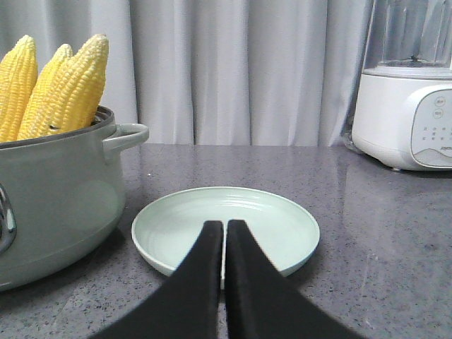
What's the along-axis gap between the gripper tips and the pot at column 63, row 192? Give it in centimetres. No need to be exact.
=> Still 16 centimetres.
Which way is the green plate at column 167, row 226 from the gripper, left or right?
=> That's left.
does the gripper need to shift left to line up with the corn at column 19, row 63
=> Yes.
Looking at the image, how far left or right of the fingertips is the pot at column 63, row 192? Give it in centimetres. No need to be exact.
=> I'd say 13 centimetres left.
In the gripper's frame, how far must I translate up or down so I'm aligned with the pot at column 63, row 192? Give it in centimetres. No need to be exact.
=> It's 6 centimetres down.
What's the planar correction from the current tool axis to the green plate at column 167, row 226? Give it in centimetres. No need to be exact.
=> Move 6 centimetres left and 14 centimetres down.
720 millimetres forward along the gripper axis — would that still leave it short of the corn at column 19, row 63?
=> No.
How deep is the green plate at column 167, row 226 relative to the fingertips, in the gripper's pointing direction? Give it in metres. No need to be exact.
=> Roughly 0.24 metres.
